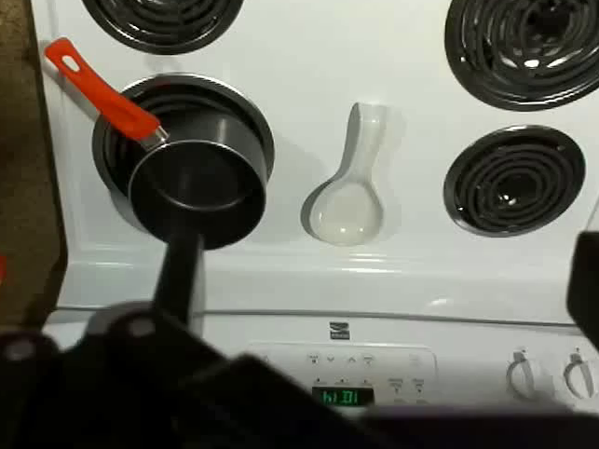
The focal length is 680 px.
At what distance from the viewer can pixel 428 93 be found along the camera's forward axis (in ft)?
2.760

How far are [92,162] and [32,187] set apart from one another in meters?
0.117

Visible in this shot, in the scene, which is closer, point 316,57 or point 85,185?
point 316,57

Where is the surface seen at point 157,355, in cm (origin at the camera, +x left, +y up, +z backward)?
(2.2, -2.1, -10.7)

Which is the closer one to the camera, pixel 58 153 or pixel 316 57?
pixel 316 57

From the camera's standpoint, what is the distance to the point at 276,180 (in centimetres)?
91.3

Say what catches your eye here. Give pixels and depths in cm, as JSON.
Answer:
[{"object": "stove", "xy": [334, 21], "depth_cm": 77.0}, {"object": "pot", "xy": [199, 190], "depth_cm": 85.1}]

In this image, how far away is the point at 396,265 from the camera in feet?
3.344

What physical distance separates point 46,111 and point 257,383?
2.747 ft

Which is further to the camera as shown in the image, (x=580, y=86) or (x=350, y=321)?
(x=350, y=321)

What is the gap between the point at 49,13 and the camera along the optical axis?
74.1cm

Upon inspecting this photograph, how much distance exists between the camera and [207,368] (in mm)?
98

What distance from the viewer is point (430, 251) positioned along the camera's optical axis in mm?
1016

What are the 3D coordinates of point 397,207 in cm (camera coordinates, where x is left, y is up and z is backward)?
(-13.5, 2.5, -95.6)

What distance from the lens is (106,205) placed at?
36.50 inches

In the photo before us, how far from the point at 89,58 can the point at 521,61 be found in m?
0.510

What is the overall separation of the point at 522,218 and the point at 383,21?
1.227 ft

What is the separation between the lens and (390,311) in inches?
37.91
